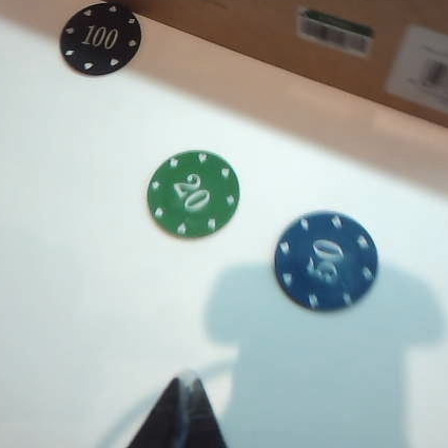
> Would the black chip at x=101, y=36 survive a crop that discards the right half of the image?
yes
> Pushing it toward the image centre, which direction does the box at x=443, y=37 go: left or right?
left
